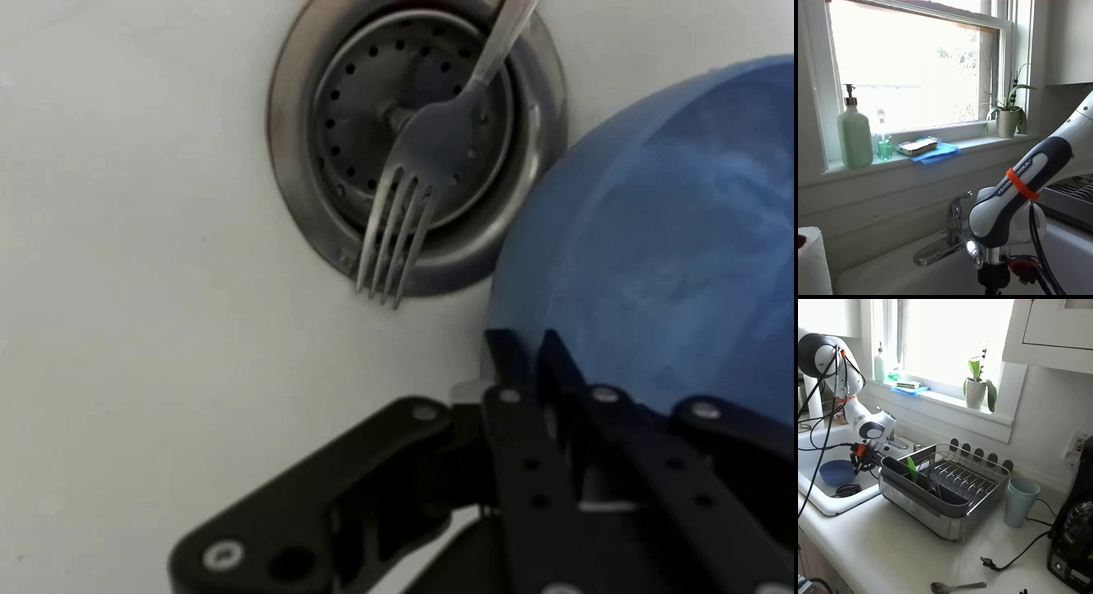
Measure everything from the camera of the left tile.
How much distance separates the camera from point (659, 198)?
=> About 20.5 cm.
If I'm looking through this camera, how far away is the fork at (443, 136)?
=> Roughly 21.1 cm.
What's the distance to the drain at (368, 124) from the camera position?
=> It's 20.2 cm away.
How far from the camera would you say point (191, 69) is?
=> Roughly 16.6 cm.
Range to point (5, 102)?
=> I'd estimate 15.0 cm.
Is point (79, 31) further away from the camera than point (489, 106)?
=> no
